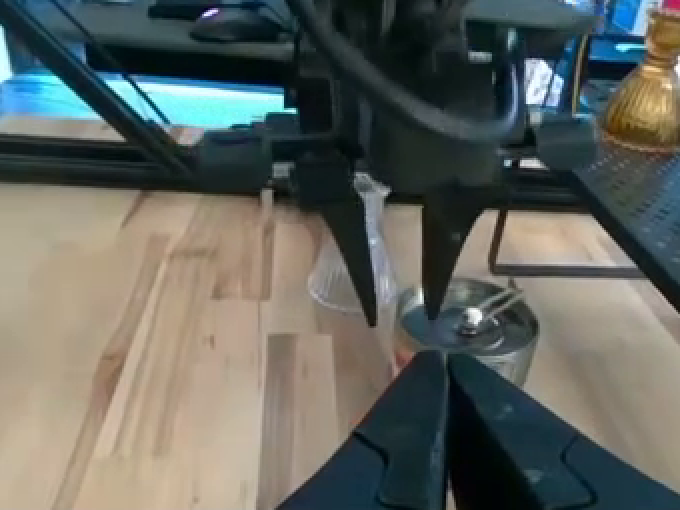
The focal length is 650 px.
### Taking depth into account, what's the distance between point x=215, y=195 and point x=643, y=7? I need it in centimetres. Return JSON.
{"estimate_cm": 197.4}

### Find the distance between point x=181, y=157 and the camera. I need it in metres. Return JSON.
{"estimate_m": 0.650}

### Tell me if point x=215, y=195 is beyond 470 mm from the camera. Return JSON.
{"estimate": true}

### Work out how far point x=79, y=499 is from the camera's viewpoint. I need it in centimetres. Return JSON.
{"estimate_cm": 33.0}

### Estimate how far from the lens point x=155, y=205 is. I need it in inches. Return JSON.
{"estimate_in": 24.3}

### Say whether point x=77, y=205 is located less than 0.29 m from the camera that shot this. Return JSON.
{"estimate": false}

